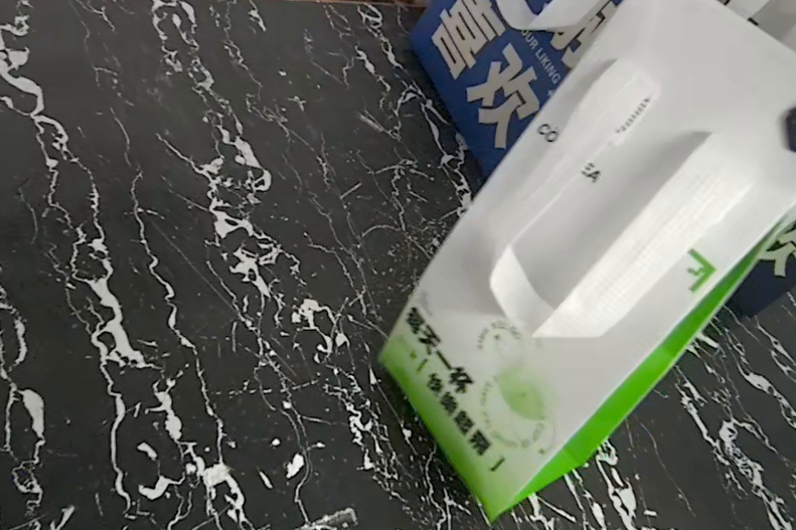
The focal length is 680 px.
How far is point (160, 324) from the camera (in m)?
0.415
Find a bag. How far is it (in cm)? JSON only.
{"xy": [616, 226], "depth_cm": 31.0}
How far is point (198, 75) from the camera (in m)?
0.547
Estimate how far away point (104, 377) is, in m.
0.384
